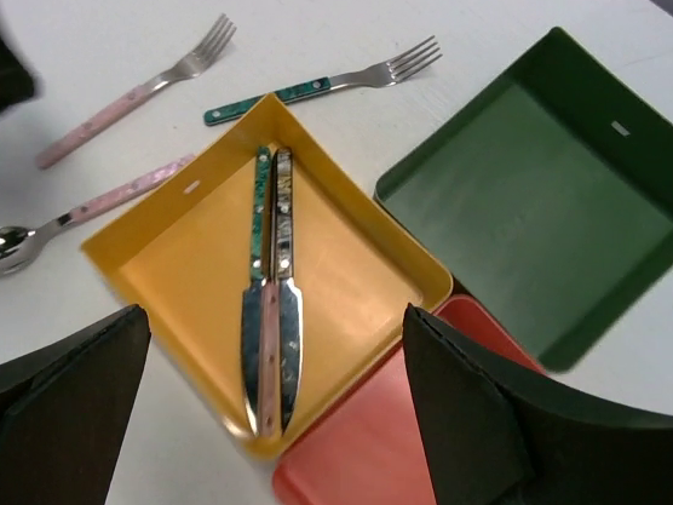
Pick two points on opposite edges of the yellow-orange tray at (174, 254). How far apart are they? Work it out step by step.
Physical size ≈ 20.6 cm
Edge pixels: (180, 171), (360, 375)
Size in pixels = √((360 - 180)² + (375 - 171)²) = 272 px
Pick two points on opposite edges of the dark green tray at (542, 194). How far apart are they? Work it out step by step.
Physical size ≈ 18.9 cm
Edge pixels: (468, 105), (648, 287)
Size in pixels = √((648 - 468)² + (287 - 105)²) = 256 px
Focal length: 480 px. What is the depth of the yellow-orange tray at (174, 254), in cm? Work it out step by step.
Distance from the camera = focal length × physical size / size in pixels = 480 × 20.6 / 272 = 36.4 cm
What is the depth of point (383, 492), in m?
0.348
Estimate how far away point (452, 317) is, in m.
0.340
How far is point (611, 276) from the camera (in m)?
0.377
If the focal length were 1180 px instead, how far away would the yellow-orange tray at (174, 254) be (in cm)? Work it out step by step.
Distance from the camera = focal length × physical size / size in pixels = 1180 × 20.6 / 272 = 89.4 cm
